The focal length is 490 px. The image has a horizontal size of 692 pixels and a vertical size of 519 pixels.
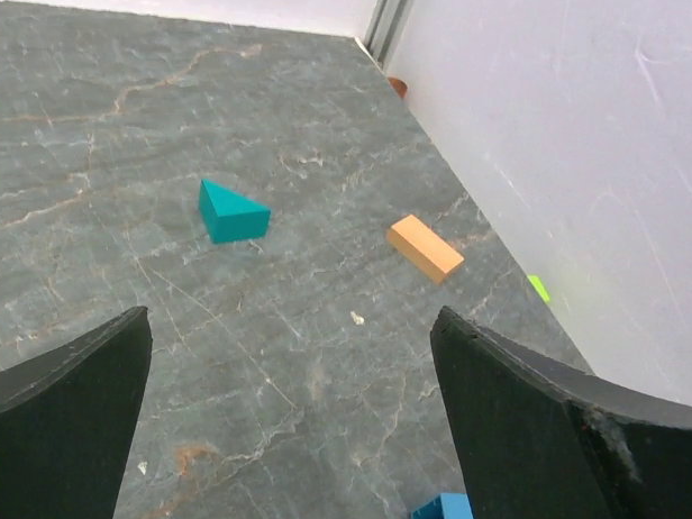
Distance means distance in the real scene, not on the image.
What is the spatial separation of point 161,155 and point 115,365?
258 millimetres

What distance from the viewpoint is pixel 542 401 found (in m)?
0.087

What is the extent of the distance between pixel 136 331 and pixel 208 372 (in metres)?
0.122

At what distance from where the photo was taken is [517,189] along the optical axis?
0.435m

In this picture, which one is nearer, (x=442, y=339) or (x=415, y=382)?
(x=442, y=339)

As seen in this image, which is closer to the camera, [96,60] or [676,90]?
[676,90]

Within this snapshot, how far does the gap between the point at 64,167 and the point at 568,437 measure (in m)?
0.325

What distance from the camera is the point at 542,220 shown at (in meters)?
0.413

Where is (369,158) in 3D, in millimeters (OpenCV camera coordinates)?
(18, -85, 413)

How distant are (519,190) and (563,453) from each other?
0.380 m

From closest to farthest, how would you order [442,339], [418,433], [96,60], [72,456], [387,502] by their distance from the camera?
[72,456] → [442,339] → [387,502] → [418,433] → [96,60]

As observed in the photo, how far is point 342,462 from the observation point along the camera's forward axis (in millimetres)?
235

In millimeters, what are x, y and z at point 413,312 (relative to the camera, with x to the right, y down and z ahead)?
(42, 34, 314)

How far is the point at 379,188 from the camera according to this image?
0.390m

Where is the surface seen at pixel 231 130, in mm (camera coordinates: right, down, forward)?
(-92, -103, 381)

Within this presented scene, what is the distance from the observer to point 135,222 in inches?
11.44

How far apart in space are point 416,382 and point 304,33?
421 millimetres

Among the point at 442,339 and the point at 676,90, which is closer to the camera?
the point at 442,339

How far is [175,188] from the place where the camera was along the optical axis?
1.052ft

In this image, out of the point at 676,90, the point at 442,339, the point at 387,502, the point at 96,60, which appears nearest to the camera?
the point at 442,339

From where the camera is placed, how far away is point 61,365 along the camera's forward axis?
0.297 ft

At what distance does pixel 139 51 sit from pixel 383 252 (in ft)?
0.944

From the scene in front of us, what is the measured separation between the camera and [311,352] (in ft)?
0.889
